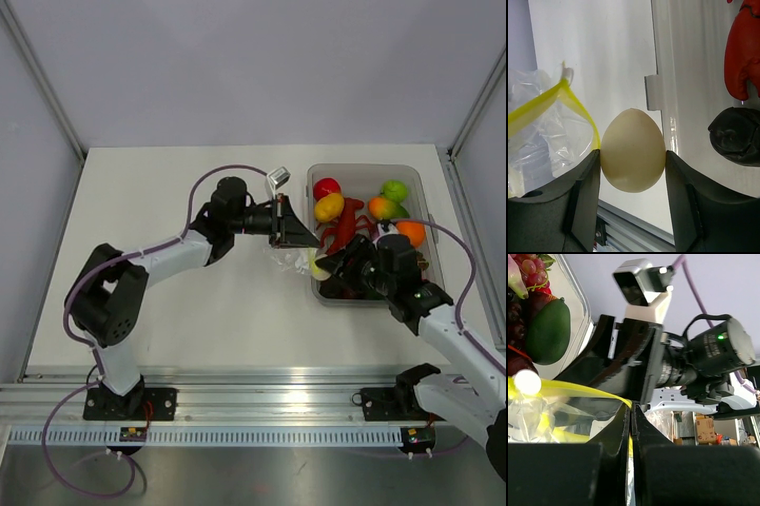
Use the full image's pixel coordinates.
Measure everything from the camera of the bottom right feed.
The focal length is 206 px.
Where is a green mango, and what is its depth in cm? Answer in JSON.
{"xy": [547, 330], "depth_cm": 27.5}
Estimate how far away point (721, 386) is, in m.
0.309
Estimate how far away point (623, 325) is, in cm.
23.0
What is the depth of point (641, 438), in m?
0.083
